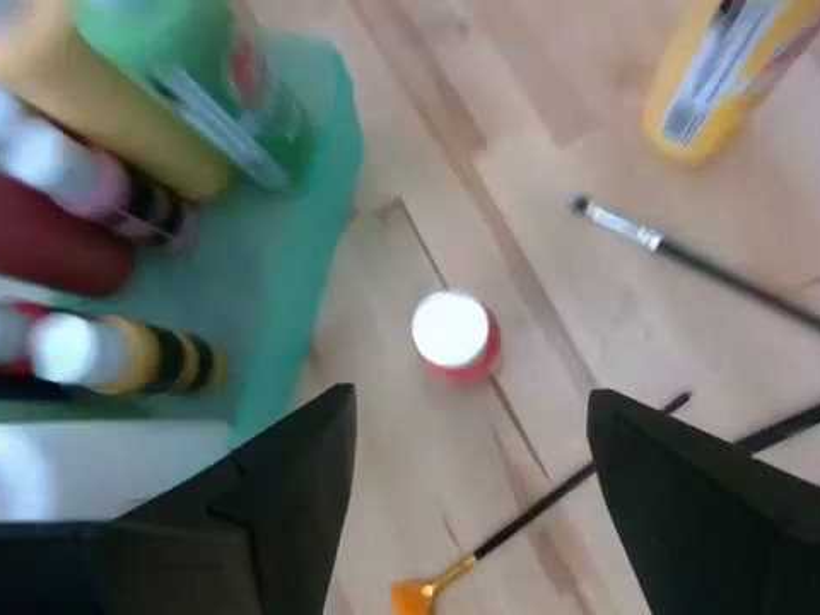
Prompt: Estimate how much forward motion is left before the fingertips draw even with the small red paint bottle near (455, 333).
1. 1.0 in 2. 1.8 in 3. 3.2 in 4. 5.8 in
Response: 3. 3.2 in

